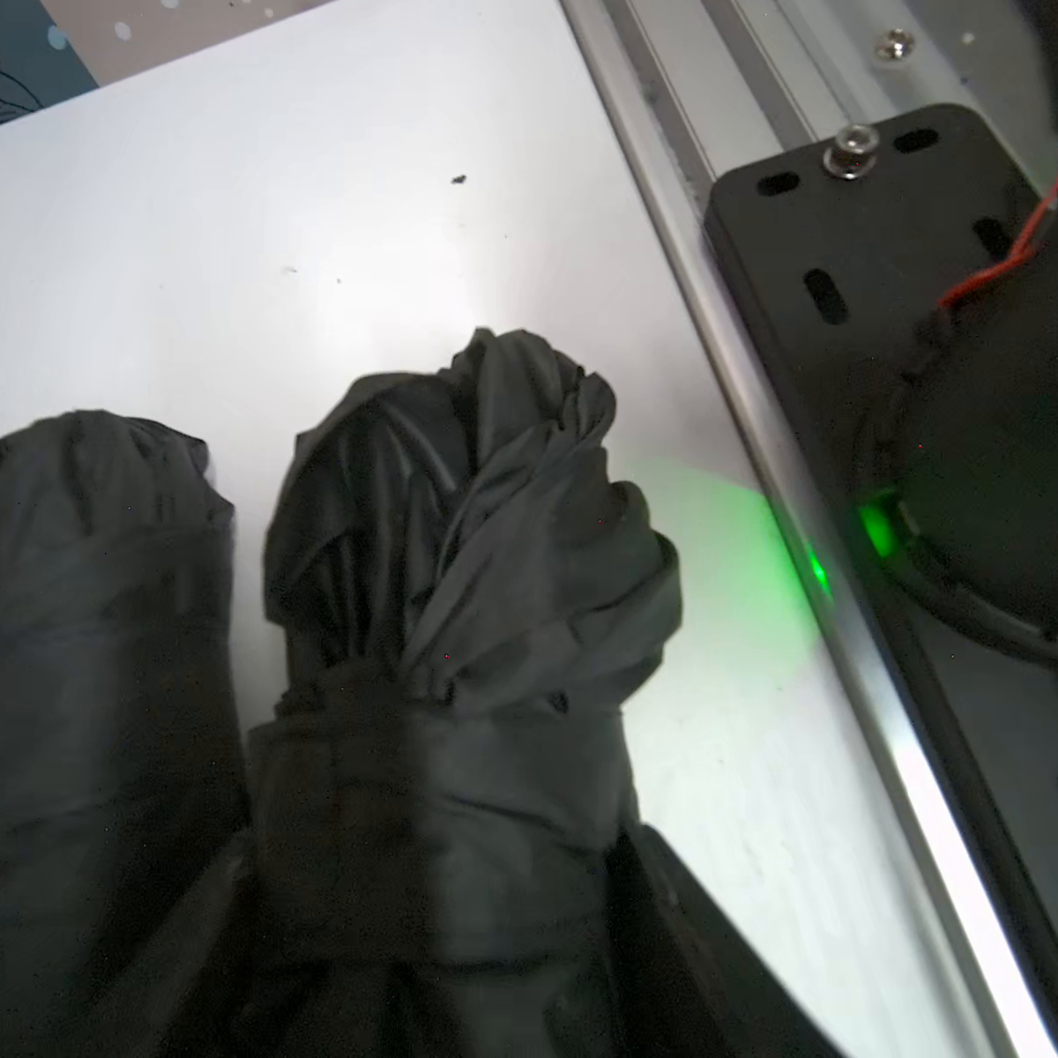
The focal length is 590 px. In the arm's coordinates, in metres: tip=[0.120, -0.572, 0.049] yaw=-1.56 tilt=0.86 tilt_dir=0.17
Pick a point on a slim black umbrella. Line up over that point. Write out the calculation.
Slim black umbrella: at (471, 582)
Going straight down, the gripper lands at: (446, 853)
Error right in the image ~ 0.008 m
Error up in the image ~ 0.035 m
Image right, in the arm's axes = (cos(yaw), sin(yaw)) = (cos(-1.56), sin(-1.56)) = (0.011, -1.000)
Image up, in the arm's axes = (-sin(yaw), cos(yaw)) = (1.000, 0.011)
Move = error right * image right + error up * image up = 0.008 * (0.011, -1.000) + 0.035 * (1.000, 0.011) = (0.035, -0.008) m
Target = tip + move = (0.120, -0.572) + (0.035, -0.008) = (0.155, -0.580) m
Distance to move = sqrt(0.035**2 + (-0.008)**2) = 0.036 m
Lined up to begin with (within 0.02 m)? 0.036 >= 0.02, so no
